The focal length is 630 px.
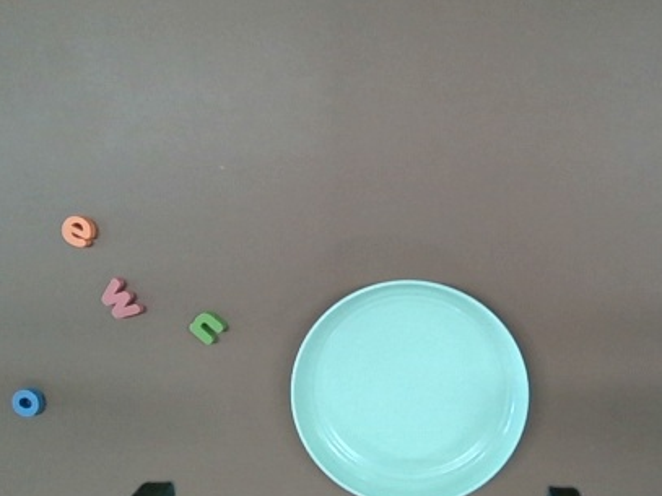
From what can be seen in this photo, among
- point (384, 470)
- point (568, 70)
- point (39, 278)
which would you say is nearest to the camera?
point (568, 70)

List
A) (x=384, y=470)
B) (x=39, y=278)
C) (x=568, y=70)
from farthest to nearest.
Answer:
1. (x=39, y=278)
2. (x=384, y=470)
3. (x=568, y=70)

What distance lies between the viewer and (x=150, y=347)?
0.575 m

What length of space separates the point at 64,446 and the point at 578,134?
1.746 ft

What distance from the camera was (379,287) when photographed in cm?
51.0

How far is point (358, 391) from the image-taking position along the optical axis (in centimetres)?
54.1

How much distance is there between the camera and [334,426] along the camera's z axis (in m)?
0.547

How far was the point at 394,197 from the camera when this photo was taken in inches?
20.66

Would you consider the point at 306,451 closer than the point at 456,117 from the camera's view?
No

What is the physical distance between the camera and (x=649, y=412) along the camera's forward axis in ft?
1.663

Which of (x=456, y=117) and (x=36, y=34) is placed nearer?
(x=456, y=117)

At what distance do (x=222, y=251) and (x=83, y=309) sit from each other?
0.450 feet

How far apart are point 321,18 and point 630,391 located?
40.4 cm

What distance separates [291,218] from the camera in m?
0.541

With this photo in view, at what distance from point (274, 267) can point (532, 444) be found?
0.894 ft

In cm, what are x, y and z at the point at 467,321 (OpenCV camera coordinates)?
(11.5, 6.1, 51.6)

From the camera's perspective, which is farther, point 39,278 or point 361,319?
point 39,278

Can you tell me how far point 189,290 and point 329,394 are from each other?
0.151 meters

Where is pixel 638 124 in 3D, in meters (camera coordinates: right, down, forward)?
(0.248, -0.100, 0.485)

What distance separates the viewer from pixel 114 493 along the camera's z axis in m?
0.597

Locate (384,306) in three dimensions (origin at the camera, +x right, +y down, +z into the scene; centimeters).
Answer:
(4.6, 4.9, 52.7)

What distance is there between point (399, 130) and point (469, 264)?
4.91 inches

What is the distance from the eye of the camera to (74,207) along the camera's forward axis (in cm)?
57.2
